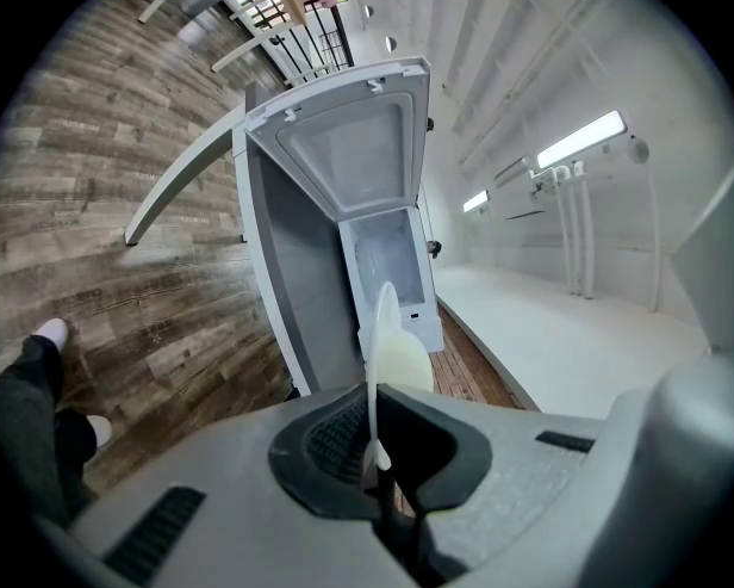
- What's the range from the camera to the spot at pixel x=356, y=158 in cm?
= 28.0
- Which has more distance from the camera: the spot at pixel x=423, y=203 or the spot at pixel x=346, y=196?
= spot at pixel x=423, y=203
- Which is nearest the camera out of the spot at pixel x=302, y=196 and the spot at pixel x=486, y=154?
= spot at pixel x=302, y=196
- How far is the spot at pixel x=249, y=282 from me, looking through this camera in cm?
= 109.5
